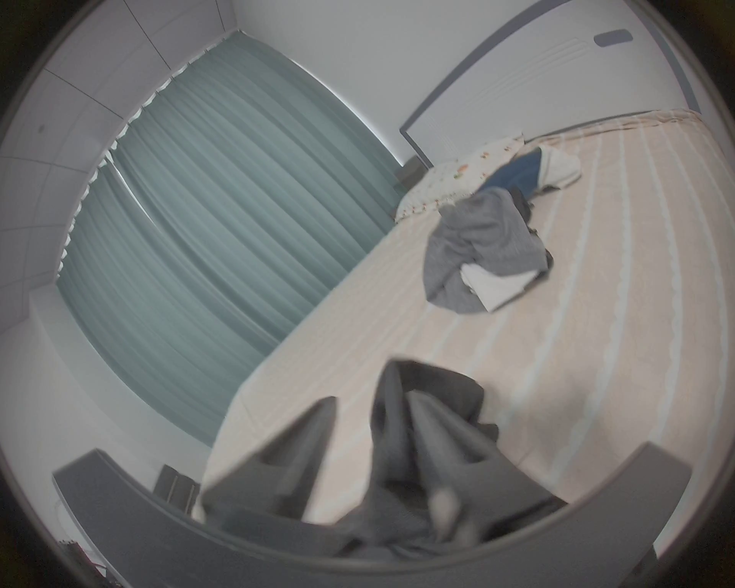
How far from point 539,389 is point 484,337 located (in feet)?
0.350

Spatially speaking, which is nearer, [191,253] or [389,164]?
[191,253]

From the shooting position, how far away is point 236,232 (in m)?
1.206

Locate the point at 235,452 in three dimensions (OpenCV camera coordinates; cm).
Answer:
(-45.8, 55.3, 49.5)

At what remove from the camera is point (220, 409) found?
1424mm

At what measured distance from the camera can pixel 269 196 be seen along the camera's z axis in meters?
1.214

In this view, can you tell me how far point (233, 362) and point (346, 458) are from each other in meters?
1.577

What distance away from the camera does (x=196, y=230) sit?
111.5 cm

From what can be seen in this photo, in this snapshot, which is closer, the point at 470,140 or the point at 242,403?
the point at 470,140

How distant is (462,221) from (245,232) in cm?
140.3

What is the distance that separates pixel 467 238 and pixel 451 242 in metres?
0.038

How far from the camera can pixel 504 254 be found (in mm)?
229

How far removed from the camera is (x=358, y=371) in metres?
0.405

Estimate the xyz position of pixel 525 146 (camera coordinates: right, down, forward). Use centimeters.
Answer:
(64.2, -59.9, 54.5)

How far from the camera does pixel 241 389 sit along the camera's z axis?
1056 millimetres

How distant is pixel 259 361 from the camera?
56.49 inches

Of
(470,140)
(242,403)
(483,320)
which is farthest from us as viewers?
(242,403)

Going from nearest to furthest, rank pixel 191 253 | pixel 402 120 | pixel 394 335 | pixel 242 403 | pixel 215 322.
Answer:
pixel 394 335, pixel 242 403, pixel 402 120, pixel 191 253, pixel 215 322

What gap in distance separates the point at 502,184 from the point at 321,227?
47.33 inches

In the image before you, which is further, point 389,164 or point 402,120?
point 389,164

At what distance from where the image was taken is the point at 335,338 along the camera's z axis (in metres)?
0.625

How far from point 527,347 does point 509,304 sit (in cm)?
8.0

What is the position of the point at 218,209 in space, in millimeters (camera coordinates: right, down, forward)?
(-1050, -601, 1131)
